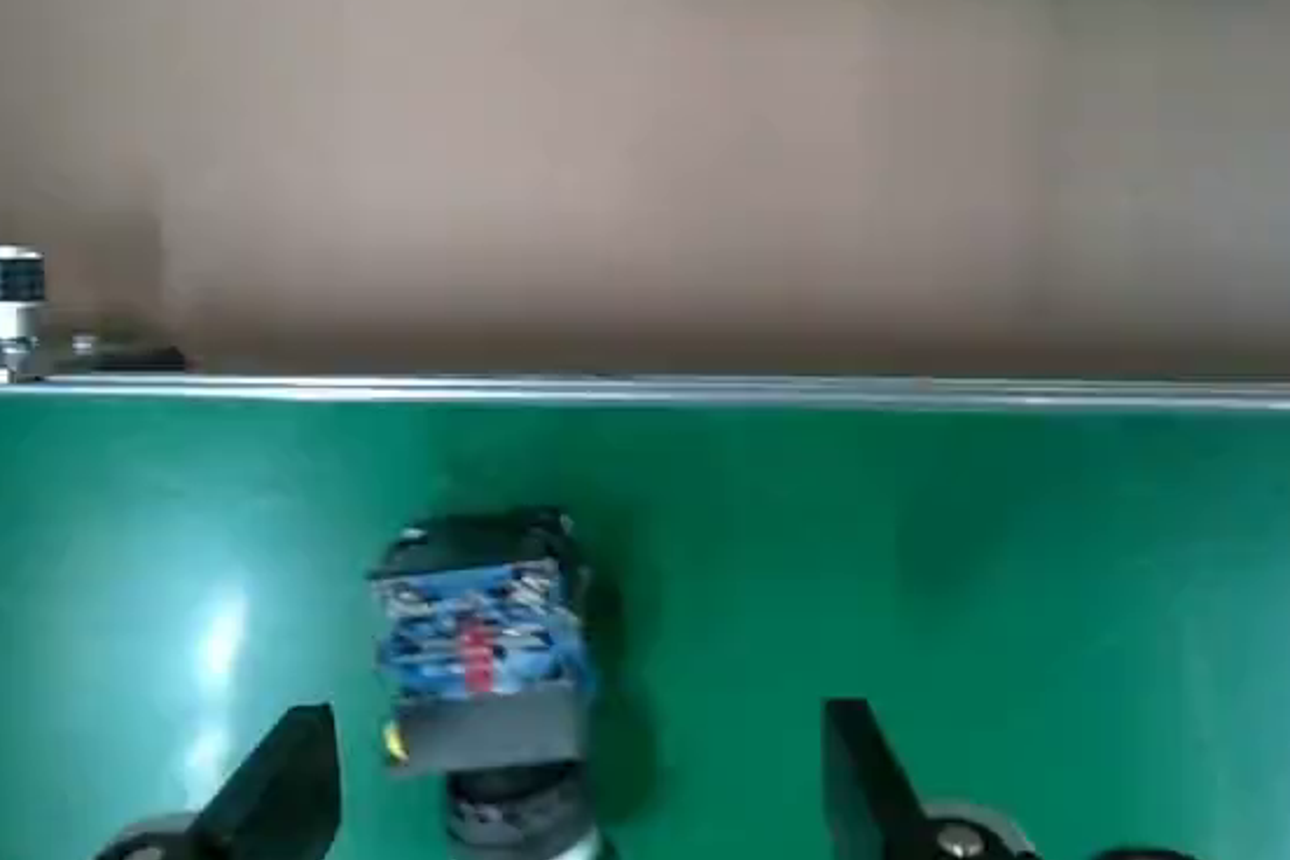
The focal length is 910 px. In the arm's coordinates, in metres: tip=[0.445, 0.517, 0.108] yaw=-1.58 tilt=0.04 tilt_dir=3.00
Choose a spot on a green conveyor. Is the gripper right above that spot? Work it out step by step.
Green conveyor: pixel (1052, 559)
Going straight down, the gripper lands at: (590, 682)
Gap right in the picture ≈ 0.095 m
Gap up in the picture ≈ 0.015 m
Picture right, in the arm's axes = (cos(yaw), sin(yaw)) = (cos(-1.58), sin(-1.58)) = (-0.009, -1.000)
Picture up, in the arm's axes = (-sin(yaw), cos(yaw)) = (1.000, -0.009)
Move = gap right × picture right + gap up × picture up = 0.095 × (-0.009, -1.000) + 0.015 × (1.000, -0.009) = (0.014, -0.095) m
New position = tip + move = (0.445, 0.517) + (0.014, -0.095) = (0.459, 0.422) m
Length of the move = √(0.014² + (-0.095)²) = 0.096 m
Lined up (within 0.02 m)? 0.096 ≥ 0.02, so no
